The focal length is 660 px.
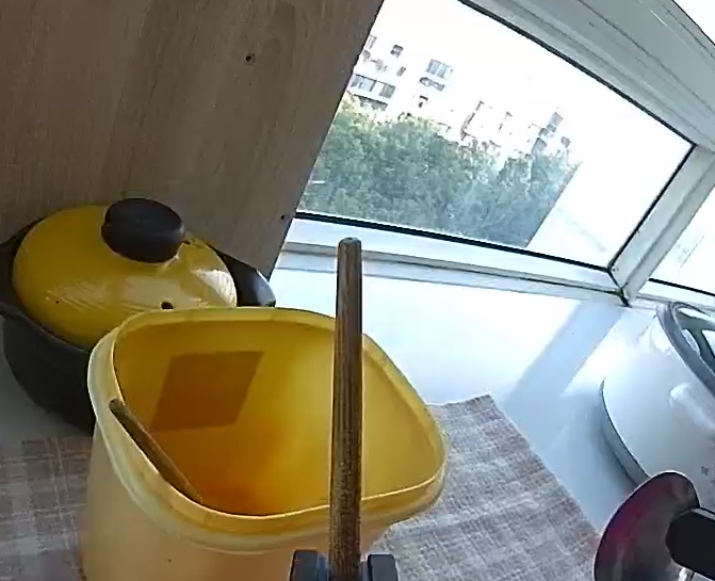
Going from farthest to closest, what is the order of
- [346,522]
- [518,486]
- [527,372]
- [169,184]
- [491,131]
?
[491,131] > [527,372] > [518,486] > [169,184] > [346,522]

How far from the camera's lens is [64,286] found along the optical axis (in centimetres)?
34.4

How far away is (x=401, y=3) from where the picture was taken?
61.4 cm

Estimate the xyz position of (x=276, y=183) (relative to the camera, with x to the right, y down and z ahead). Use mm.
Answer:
(-65, -88, 529)

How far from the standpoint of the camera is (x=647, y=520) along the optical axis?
0.632 ft

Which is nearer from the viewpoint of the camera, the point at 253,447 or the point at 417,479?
the point at 417,479

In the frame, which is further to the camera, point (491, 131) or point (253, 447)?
point (491, 131)

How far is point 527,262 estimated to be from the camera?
0.96 metres

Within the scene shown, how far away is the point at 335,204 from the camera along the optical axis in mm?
739

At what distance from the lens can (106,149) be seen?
0.43 meters

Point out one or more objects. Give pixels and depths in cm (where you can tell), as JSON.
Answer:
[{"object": "yellow plastic tub", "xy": [230, 500]}, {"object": "metal spoon", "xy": [640, 554], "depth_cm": 19.0}, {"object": "yellow-lidded black pot", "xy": [113, 287], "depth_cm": 35.2}, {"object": "dark brown chopstick", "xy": [344, 479], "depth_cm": 12.0}]

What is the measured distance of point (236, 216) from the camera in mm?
526

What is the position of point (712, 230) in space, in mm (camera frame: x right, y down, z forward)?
(782, -160, 1310)

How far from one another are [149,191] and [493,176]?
50.5cm

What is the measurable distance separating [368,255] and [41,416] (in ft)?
1.48

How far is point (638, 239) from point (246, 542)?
42.08 inches

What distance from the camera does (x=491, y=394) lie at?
0.64m

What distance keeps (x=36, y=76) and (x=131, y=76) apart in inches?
2.57
